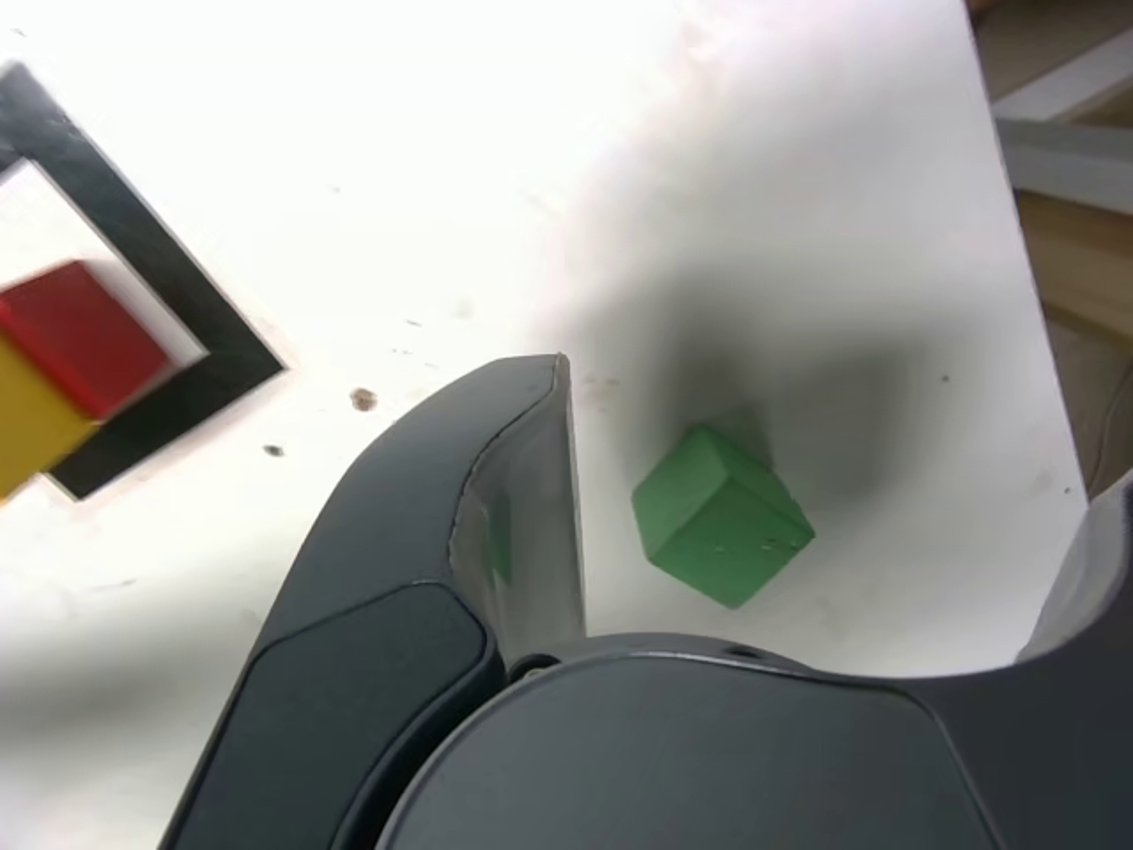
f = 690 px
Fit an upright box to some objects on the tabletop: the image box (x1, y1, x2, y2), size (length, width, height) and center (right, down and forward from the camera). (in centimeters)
- green cube: [632, 425, 814, 609], [4.2, 4.2, 4.1], [5.2, 2.8, 24.0] cm

